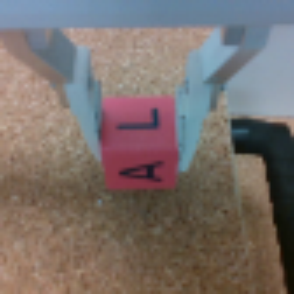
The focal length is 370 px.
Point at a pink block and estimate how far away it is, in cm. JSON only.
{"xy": [138, 141], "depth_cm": 17.4}
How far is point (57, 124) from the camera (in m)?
0.23
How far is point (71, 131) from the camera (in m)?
0.23
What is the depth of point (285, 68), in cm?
49.8
